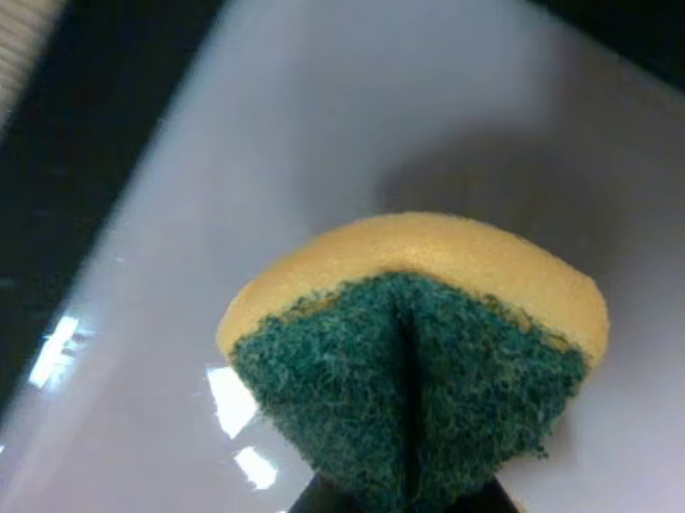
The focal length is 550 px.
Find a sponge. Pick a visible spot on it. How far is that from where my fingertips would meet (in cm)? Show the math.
Where the fingertips would meet: at (399, 447), depth ≈ 9.5 cm
Sponge: at (413, 337), depth ≈ 6.6 cm
Ahead = object depth − fingertip depth = 6.6 − 9.5 = -2.9 cm
Right of the fingertips ≈ 0.2 cm
Down from the fingertips ≈ -2.4 cm
Straight-line distance = √(ahead² + right² + down²) = √((-2.9)² + 0.2² + (-2.4)²) = 3.8 cm
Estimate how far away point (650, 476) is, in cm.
14.0
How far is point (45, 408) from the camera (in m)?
0.140
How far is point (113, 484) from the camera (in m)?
0.142
